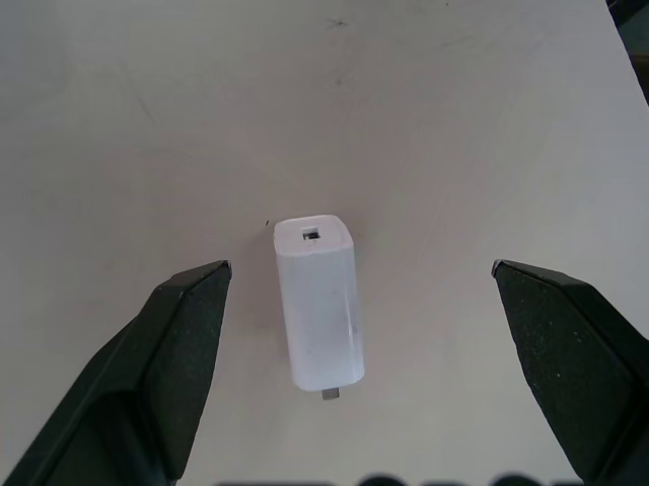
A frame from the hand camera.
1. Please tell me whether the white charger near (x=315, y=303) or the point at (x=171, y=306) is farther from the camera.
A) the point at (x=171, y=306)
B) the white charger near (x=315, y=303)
B
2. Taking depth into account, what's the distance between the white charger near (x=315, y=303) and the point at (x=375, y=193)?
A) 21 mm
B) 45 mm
B
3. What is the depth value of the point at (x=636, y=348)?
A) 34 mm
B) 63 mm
B
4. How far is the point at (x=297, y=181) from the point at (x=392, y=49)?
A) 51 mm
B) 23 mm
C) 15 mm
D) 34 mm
A
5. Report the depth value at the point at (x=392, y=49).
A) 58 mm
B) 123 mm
B
